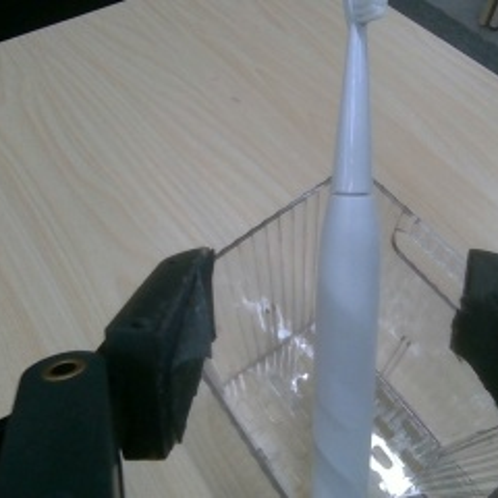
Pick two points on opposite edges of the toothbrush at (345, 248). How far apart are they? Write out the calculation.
Real size ≈ 2.0 cm
Endpoints: (323, 248), (379, 249)
Size in the image = √((379 - 323)² + (249 - 248)²) = 56 px
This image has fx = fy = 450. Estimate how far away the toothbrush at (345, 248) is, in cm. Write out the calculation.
Distance from the camera = focal length · real size / size in the image = 450 · 2.0 / 56 = 16.1 cm
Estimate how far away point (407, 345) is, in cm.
20.8
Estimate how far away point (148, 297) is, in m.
0.076
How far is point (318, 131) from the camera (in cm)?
34.2
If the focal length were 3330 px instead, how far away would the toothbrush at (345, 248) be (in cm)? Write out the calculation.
Distance from the camera = focal length · real size / size in the image = 3330 · 2.0 / 56 = 118.9 cm
